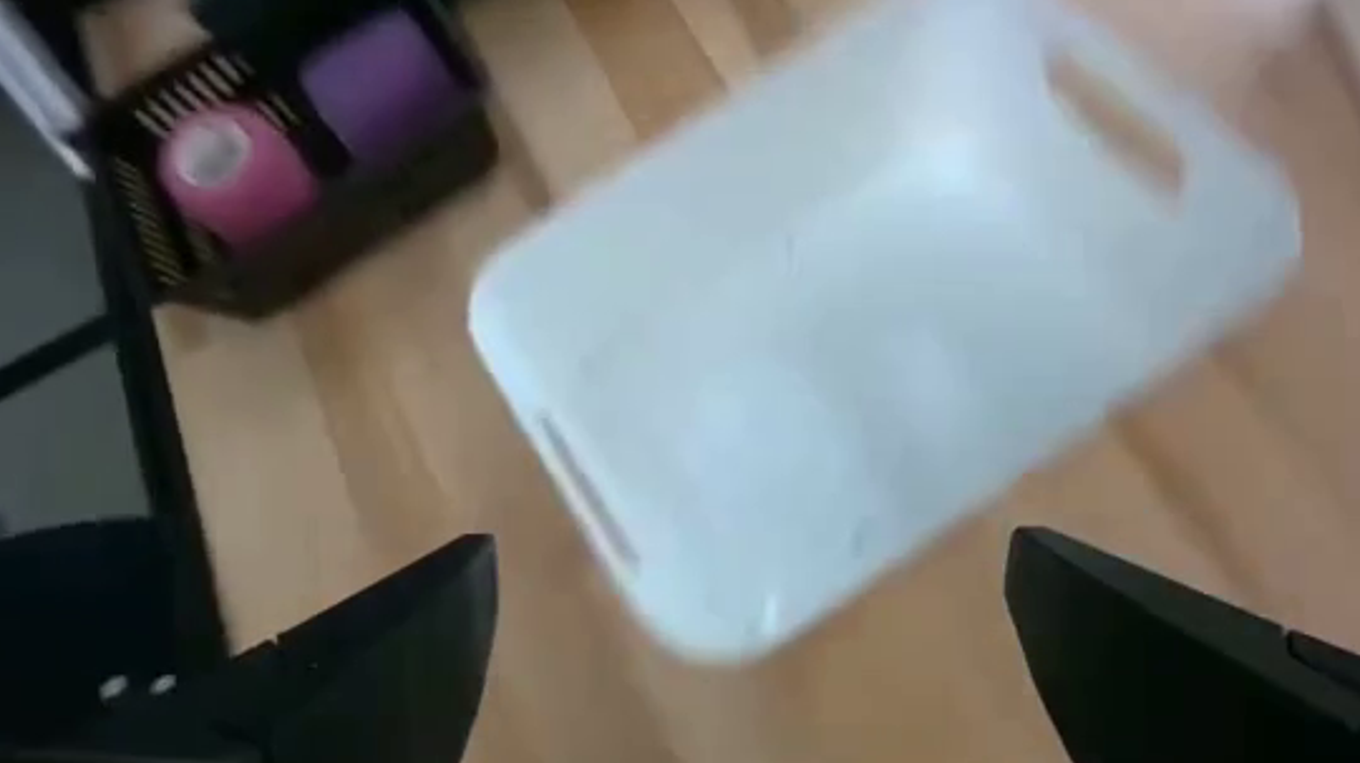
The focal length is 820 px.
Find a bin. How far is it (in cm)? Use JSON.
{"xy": [877, 318], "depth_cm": 29.8}
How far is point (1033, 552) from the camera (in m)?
0.10
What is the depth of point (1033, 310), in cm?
28.7
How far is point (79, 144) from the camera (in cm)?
38.3
